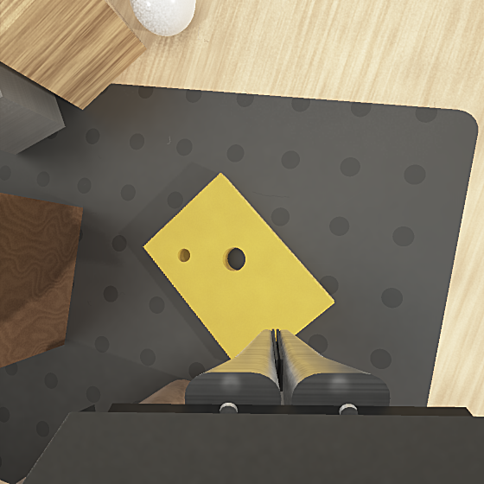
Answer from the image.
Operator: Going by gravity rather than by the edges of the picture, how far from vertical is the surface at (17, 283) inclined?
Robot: 0°
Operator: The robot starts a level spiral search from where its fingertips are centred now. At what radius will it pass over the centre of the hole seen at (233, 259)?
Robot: 5 centimeters
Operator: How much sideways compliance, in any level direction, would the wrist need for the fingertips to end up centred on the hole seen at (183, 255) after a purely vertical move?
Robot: 7 centimeters
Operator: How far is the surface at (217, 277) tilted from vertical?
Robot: 90°
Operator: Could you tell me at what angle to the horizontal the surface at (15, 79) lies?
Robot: 90°
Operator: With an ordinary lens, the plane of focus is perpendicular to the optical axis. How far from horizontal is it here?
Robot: 13°
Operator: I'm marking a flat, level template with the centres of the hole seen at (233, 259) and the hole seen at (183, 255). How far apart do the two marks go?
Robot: 3 centimeters
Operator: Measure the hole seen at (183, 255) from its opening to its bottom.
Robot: 1 centimeter
